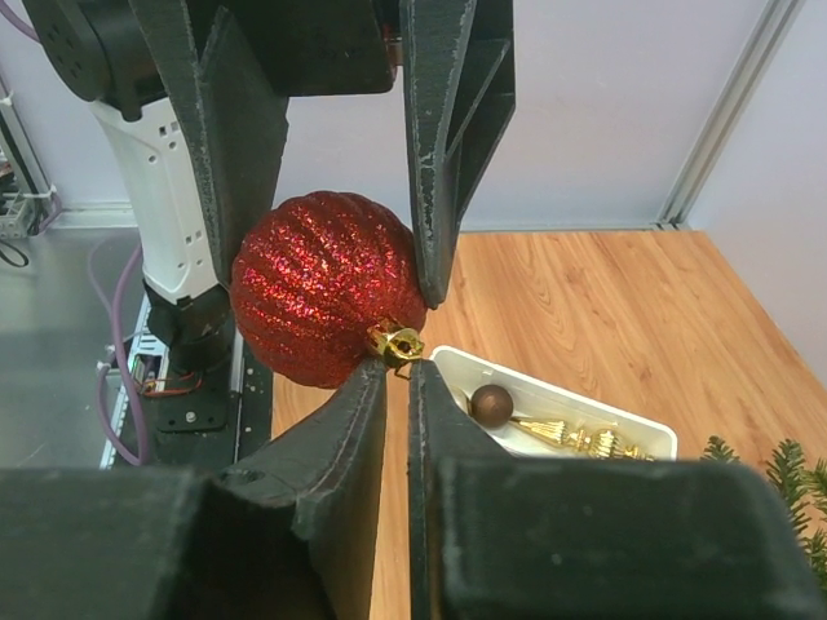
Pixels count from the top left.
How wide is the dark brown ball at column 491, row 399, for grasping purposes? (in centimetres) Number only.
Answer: 4.7
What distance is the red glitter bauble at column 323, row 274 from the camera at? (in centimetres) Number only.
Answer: 14.2
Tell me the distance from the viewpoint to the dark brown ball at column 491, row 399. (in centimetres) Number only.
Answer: 60.3
